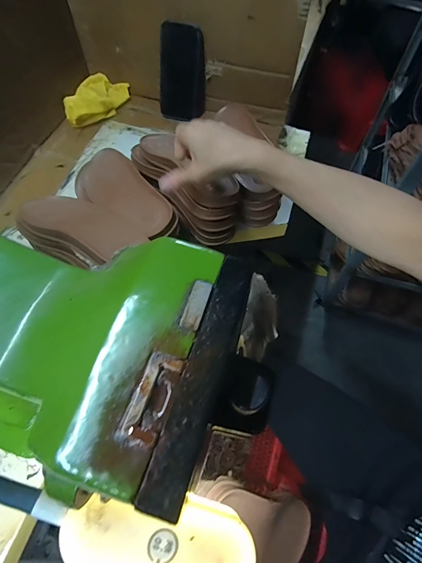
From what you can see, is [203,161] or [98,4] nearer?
[203,161]

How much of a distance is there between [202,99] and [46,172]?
0.369 meters

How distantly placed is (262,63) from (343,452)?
2.472 feet

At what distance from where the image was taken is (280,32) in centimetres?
55.9

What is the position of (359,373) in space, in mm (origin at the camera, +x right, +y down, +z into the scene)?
(576, 358, 1206)

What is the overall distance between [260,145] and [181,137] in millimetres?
113

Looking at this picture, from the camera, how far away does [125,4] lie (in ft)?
1.982

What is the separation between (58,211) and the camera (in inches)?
18.81

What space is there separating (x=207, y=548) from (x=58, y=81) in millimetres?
821

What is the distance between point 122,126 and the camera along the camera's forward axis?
0.693m

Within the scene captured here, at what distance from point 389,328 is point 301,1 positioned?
3.554ft

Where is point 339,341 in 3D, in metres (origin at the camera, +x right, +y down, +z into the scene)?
(0.527, 0.245, 1.267)

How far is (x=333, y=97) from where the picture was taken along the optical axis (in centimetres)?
173.7

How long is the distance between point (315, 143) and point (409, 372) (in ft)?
4.875

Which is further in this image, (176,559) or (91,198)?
(91,198)

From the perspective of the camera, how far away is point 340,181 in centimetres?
33.1

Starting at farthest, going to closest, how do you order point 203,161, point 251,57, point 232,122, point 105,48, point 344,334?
point 344,334, point 105,48, point 251,57, point 232,122, point 203,161

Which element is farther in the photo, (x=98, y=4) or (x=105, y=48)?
(x=105, y=48)

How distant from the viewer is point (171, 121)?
0.700m

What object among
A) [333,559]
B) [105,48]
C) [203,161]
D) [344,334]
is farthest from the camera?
[344,334]

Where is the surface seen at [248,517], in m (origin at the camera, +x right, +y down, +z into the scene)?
(0.039, 0.248, 0.325)

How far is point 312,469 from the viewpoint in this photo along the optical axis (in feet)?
1.836

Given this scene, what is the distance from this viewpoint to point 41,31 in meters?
0.598
